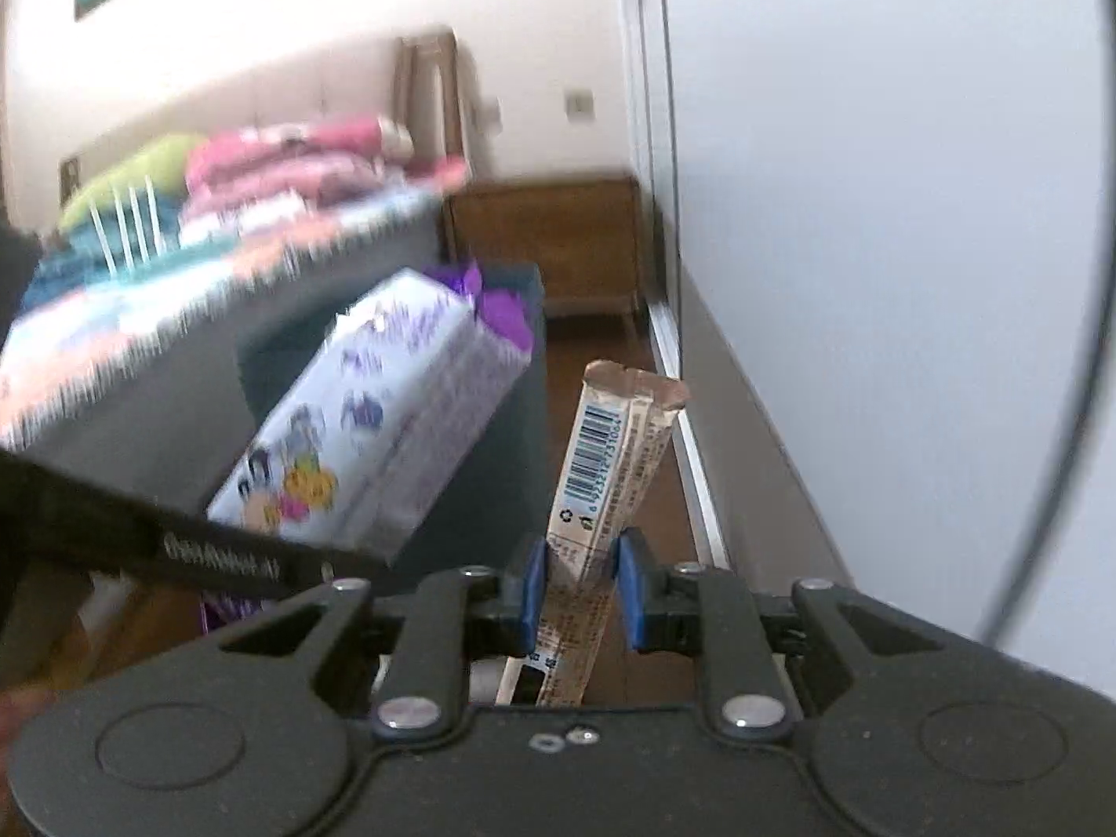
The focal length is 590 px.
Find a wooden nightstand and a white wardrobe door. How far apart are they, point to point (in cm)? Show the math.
Wooden nightstand: at (550, 234), depth ≈ 132.0 cm
White wardrobe door: at (870, 187), depth ≈ 22.3 cm
Gap across the image ≈ 36.3 cm
Depth gap = 132.0 - 22.3 = 109.7 cm
Total distance = √(gap across the image² + depth gap²) = √(36.3² + 109.7²) = 115.5 cm
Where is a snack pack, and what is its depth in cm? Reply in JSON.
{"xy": [377, 423], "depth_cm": 19.1}
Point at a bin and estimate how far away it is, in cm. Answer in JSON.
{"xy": [503, 469], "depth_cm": 37.4}
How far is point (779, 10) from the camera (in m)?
0.285
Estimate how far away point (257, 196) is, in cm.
96.2
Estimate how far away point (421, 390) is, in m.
0.196
